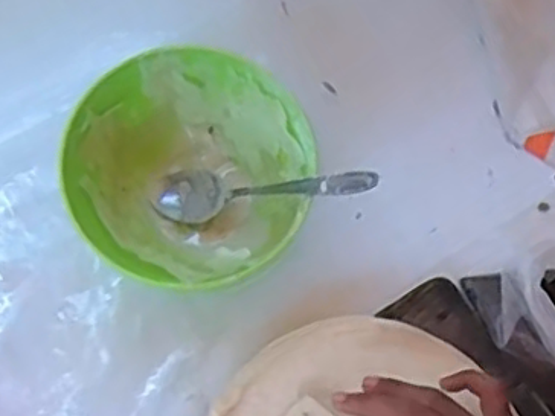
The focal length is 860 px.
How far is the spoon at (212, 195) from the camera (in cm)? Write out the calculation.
Opposite edges: (162, 188), (373, 188)
Actual size across the line of sight ≈ 13.1 cm
Apparent size = 373 - 162 = 211 px
Distance = focal length · actual size / apparent size = 860 · 13.1 / 211 = 53.4 cm
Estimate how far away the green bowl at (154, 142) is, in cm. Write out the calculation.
Opposite edges: (59, 166), (318, 166)
Actual size across the line of sight ≈ 16.6 cm
Apparent size = 318 - 59 = 259 px
Distance = focal length · actual size / apparent size = 860 · 16.6 / 259 = 55.1 cm
